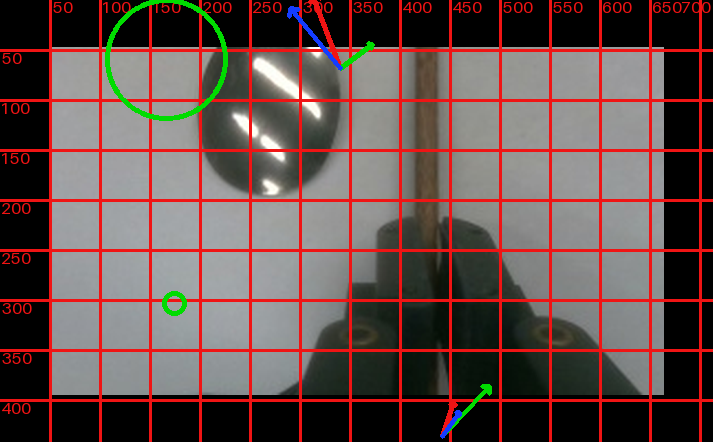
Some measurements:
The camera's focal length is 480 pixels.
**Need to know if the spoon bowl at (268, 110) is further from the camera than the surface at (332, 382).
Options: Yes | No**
Yes

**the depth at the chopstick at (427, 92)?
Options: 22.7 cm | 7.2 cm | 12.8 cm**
12.8 cm

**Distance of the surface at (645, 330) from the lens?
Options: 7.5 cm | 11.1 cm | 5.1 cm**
11.1 cm

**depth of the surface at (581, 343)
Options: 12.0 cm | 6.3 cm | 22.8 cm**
6.3 cm

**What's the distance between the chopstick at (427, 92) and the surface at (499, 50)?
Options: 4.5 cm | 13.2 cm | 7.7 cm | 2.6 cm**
2.6 cm

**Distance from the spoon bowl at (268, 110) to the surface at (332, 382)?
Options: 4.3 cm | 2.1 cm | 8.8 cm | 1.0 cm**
8.8 cm

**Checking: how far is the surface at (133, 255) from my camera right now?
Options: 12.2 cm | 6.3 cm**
12.2 cm

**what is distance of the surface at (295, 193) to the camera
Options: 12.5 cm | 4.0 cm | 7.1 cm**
12.5 cm

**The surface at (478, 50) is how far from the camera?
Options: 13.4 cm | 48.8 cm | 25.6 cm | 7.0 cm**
13.4 cm

